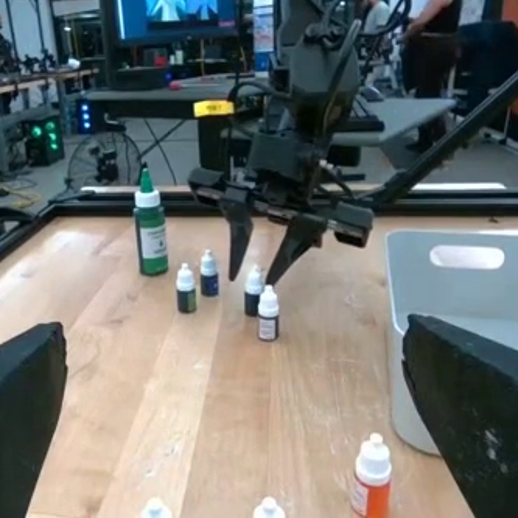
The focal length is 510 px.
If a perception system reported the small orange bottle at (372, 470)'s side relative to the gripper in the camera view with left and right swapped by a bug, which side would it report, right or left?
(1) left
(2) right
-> (1)
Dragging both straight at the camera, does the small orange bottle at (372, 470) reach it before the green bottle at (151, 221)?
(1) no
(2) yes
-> (2)
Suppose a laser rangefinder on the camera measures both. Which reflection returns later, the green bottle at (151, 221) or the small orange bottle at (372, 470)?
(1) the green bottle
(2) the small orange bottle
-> (1)
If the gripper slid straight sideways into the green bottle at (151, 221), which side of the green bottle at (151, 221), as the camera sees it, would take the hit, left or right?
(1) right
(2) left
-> (1)
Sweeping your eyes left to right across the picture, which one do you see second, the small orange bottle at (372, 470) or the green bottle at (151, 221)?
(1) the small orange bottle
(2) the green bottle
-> (1)
